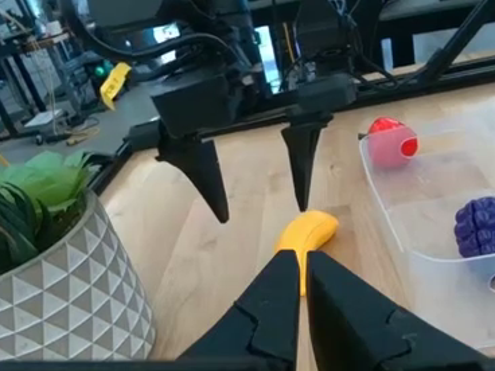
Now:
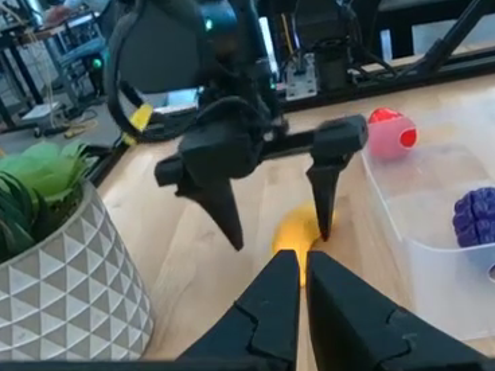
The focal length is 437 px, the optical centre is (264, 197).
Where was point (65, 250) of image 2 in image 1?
[68, 260]
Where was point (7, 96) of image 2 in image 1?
[10, 103]
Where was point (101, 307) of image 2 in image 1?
[103, 317]
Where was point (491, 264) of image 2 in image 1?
[492, 274]
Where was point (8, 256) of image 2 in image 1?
[12, 265]
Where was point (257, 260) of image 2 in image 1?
[259, 265]
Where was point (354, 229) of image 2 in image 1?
[356, 239]
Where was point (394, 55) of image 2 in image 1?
[395, 64]
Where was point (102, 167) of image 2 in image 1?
[104, 175]
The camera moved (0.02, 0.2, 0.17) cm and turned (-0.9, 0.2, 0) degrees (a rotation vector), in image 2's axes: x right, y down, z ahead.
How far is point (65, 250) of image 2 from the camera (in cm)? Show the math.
Same point in image 1: (68, 260)
Lens distortion: small
Without the rotation = (68, 260) rotated by (0.9, -0.2, 0) degrees = (67, 253)
Disparity in y = 253 − 250 = 3 px, too small to triangulate
Depth ≈ 26.5 cm
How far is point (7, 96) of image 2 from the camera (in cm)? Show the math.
Same point in image 1: (10, 103)
Lens distortion: small
Without the rotation = (10, 103) rotated by (0.9, -0.2, 0) degrees = (7, 96)
Disparity in x = 7 − 7 = 0 px, too small to triangulate
Depth ≈ 407.0 cm
